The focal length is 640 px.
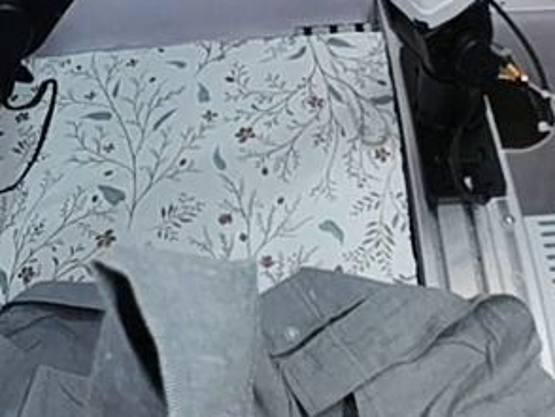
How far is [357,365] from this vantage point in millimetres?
429

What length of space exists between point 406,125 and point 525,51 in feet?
0.544

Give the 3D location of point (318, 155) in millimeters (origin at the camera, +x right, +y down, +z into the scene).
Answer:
(36, -47, 575)

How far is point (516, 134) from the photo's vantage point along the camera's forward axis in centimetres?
55.8

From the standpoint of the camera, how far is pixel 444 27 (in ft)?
1.464

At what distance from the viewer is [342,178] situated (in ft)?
1.821

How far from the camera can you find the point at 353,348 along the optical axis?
437 millimetres

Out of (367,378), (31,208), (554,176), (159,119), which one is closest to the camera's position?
(367,378)

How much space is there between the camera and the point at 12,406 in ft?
1.436

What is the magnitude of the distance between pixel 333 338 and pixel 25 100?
0.440 meters

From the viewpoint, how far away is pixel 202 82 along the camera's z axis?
2.141 feet

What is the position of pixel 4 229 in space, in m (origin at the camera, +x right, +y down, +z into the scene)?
(-0.249, 0.023, 0.555)

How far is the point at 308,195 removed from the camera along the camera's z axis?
54.8 cm

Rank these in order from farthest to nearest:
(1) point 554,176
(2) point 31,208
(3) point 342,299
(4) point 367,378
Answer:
(2) point 31,208 → (1) point 554,176 → (3) point 342,299 → (4) point 367,378

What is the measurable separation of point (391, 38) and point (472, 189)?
0.222m

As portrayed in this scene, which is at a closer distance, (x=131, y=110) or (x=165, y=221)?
(x=165, y=221)

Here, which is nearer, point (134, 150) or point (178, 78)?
point (134, 150)

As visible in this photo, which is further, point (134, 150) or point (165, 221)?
point (134, 150)

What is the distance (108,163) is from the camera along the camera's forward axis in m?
0.593

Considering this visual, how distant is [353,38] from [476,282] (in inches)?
12.30

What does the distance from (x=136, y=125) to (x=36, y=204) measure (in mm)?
128

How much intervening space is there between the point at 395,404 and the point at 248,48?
0.418m

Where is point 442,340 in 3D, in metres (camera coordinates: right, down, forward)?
(0.116, 0.093, 0.436)
